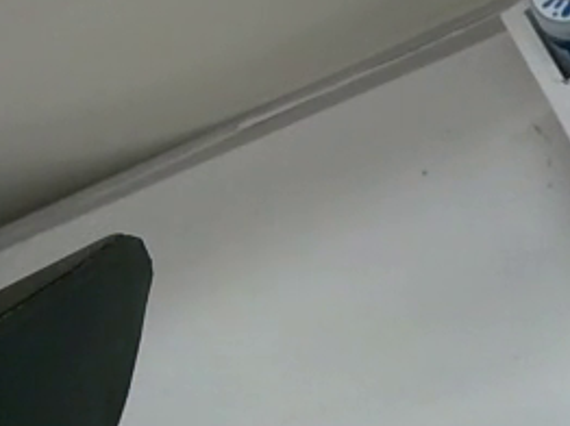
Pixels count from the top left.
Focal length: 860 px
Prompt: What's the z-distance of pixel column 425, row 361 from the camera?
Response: 66.4 cm.

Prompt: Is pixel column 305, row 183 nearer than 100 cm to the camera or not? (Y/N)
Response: Y.

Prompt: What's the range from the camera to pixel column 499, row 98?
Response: 72.5 cm.

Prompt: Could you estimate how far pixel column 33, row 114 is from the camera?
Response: 88.6 cm.

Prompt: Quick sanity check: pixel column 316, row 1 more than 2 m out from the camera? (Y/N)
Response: N.

